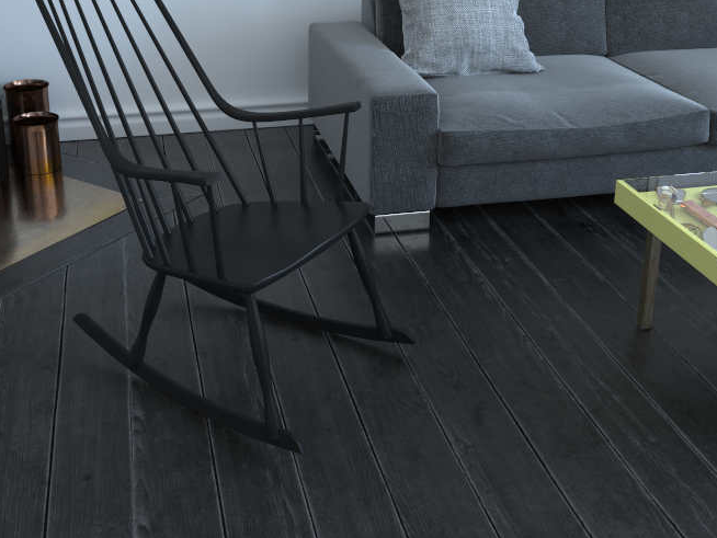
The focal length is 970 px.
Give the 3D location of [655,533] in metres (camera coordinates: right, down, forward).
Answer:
(0.58, 0.51, 2.03)

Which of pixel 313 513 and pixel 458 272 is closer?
pixel 313 513

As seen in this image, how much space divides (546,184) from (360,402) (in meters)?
1.21

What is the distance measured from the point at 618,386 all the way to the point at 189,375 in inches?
41.5

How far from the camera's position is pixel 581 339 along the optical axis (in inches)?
104

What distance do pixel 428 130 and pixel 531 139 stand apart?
34cm

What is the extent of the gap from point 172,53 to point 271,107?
0.48m

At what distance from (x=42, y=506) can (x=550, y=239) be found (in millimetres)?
1792

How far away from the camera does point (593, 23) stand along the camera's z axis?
381 centimetres

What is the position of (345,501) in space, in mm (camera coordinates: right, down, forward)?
(-28, 466, 2083)

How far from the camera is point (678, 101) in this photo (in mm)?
3270

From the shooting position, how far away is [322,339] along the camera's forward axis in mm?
2621

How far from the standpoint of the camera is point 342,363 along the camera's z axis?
99.4 inches

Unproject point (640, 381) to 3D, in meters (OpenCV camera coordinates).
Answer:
(0.69, 0.27, 2.48)

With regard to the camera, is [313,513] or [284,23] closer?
[313,513]

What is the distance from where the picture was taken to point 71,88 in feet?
12.6

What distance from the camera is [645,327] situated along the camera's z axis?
2.69 meters

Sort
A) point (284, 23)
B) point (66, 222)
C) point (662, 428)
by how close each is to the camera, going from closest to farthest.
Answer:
point (662, 428), point (66, 222), point (284, 23)

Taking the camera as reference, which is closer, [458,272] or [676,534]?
[676,534]

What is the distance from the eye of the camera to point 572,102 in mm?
3268

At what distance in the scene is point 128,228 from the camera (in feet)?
10.5

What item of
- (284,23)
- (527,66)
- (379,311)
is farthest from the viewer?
(284,23)

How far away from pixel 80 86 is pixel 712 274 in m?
1.49
